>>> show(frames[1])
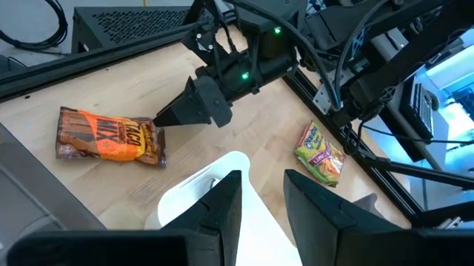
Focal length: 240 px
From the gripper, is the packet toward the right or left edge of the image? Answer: left
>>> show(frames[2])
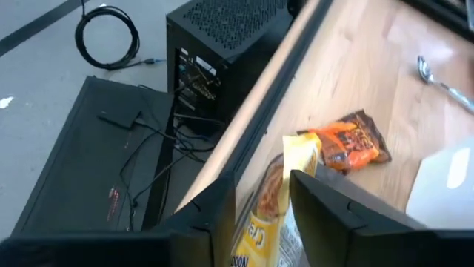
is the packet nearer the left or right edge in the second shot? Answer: right
